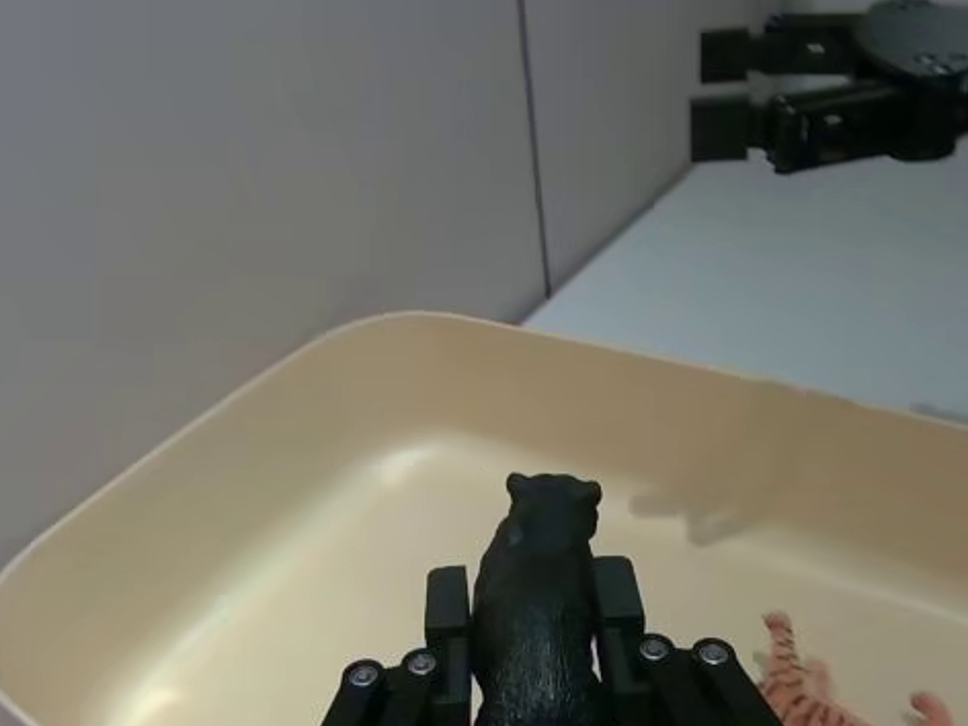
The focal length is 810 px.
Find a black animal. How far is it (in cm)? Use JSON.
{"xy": [534, 597], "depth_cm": 16.0}
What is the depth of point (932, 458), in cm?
29.8
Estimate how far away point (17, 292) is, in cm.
25.8
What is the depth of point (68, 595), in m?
0.29
